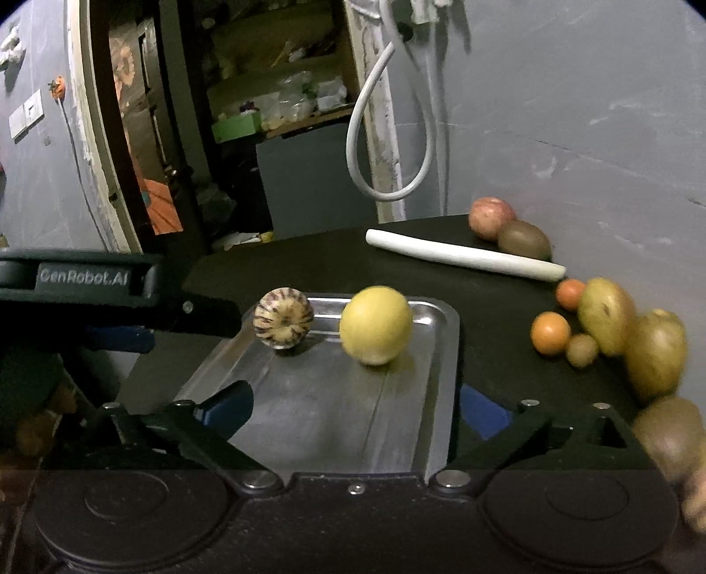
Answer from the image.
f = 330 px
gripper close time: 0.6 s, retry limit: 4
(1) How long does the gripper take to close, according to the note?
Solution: The gripper takes 0.6 s to close.
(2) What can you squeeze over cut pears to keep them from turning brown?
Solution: Lemon juice
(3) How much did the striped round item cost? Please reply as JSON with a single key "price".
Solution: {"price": "can't tell from the photo"}
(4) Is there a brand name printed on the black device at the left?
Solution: Yes, there is.
(5) Tell me which of the apple near (490, 217) and the spot at (330, 106) is more distant from the lens. Return JSON.
Solution: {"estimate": "spot at (330, 106)"}
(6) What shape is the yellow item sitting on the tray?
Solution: It is round, like a ball.
(7) Are the camera and the purple-striped cream fruit near (284, 323) less than 50 cm apart? Return JSON.
Solution: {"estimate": true}
